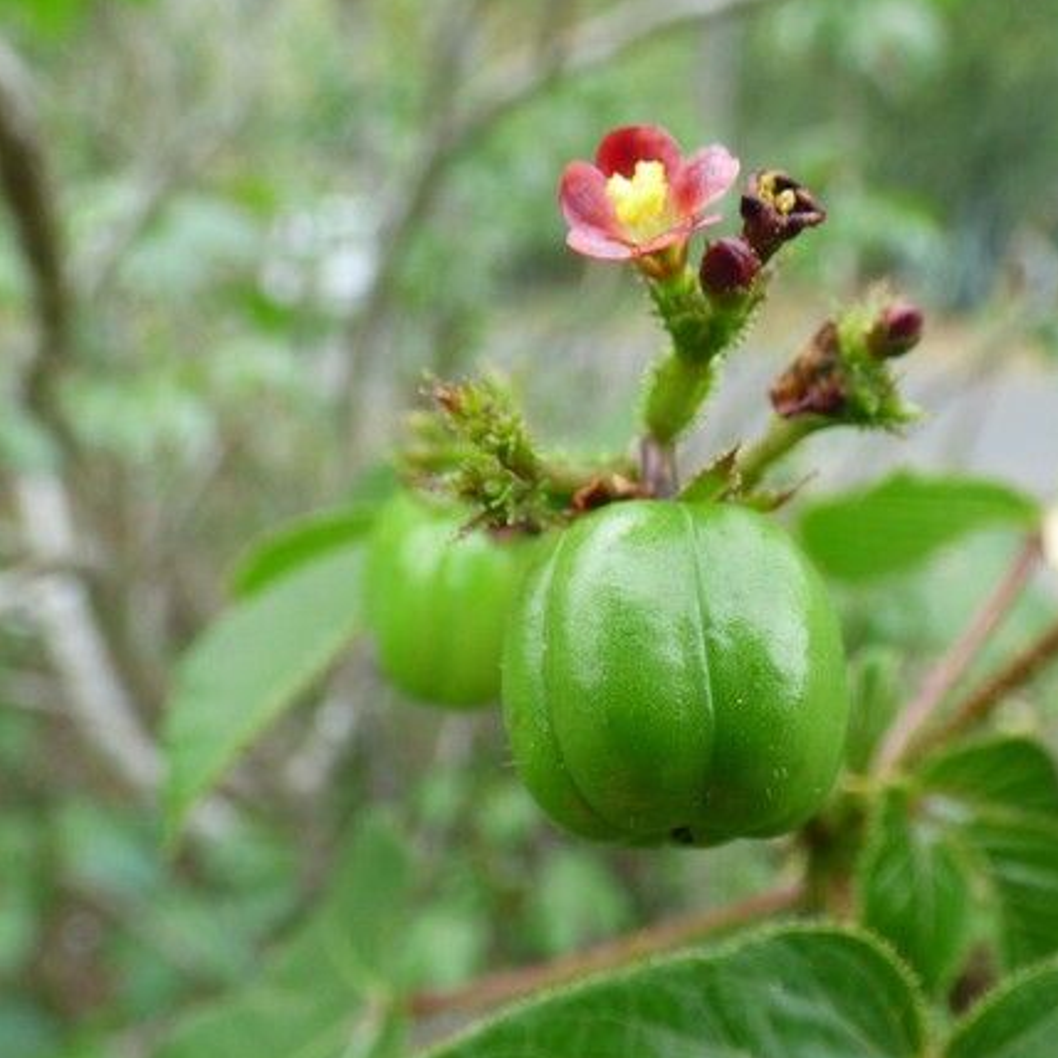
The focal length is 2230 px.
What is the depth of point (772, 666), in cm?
8.2
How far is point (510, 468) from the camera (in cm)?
8.4
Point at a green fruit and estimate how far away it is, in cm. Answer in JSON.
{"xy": [676, 678], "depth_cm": 8.1}
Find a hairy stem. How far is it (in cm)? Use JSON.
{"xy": [601, 955], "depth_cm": 11.1}
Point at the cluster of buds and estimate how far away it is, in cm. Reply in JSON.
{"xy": [698, 332], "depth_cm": 8.4}
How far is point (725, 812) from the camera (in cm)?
8.4
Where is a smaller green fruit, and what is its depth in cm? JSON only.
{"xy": [441, 601], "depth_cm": 10.1}
